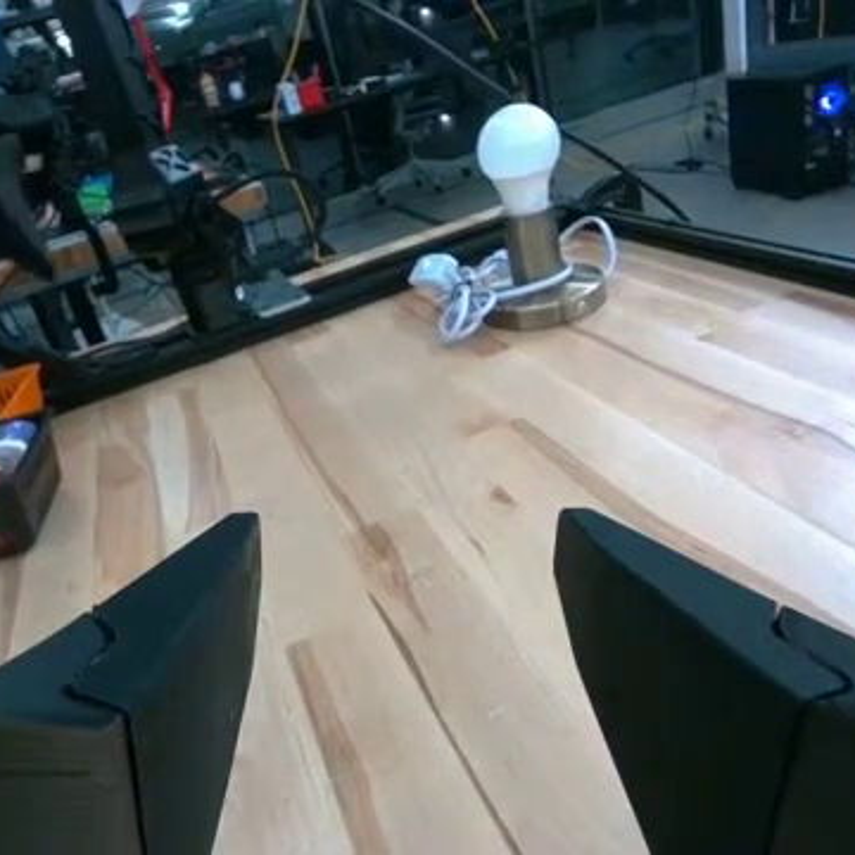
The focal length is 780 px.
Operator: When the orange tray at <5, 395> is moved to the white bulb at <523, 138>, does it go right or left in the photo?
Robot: Right.
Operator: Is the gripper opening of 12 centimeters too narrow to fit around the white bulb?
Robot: No.
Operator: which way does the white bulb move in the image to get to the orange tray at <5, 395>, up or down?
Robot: Down.
